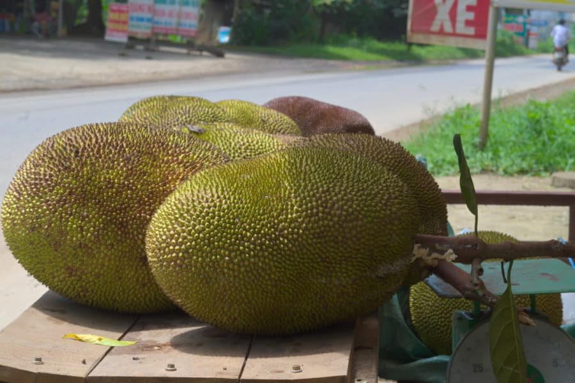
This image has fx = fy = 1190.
(1) What is the depth value of the surface at <365, 288>? A rough figure will do.
Solution: roughly 1.8 m
(2) What is the depth value of the large jackfruit near <283, 241>? A rough figure will do.
Solution: roughly 1.8 m
(3) What is the depth value of the leaf on branch near <466, 178>? A rough figure will do.
Solution: roughly 1.8 m
(4) What is the depth value of the surface at <248, 197>? A rough figure will do.
Solution: roughly 1.8 m
(5) What is the depth value of the surface at <242, 268>? A rough figure will do.
Solution: roughly 1.8 m
(6) What is the depth value of the surface at <326, 212>? A rough figure will do.
Solution: roughly 1.8 m
(7) How much distance lies between the large jackfruit near <283, 241> and the leaf on branch near <466, 178>, point to point? A rough figure will do.
Solution: roughly 0.3 m
